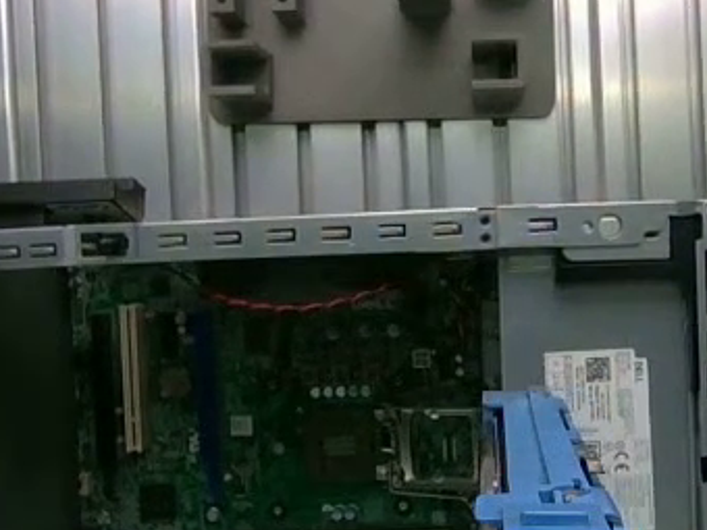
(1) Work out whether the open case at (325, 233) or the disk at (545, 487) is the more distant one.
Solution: The open case.
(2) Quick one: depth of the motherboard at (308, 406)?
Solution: Roughly 493 millimeters.
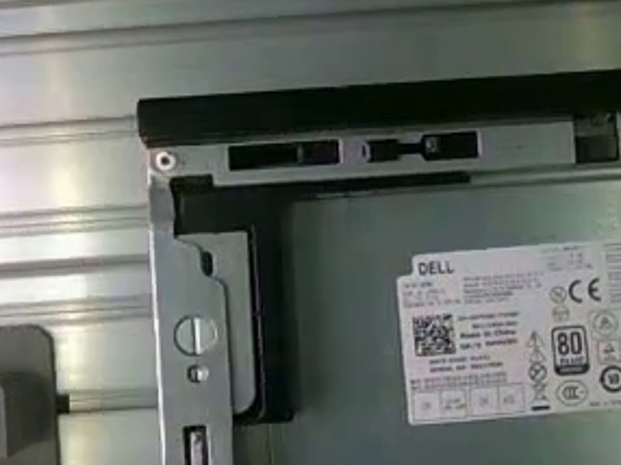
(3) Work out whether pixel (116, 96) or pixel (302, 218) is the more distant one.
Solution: Pixel (116, 96).
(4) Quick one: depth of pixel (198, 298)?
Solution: Roughly 200 millimeters.
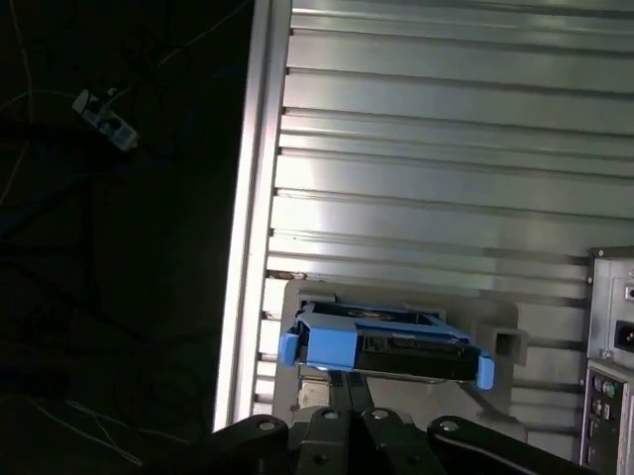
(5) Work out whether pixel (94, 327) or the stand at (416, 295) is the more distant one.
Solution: Pixel (94, 327).
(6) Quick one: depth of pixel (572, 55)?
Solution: Roughly 370 millimeters.
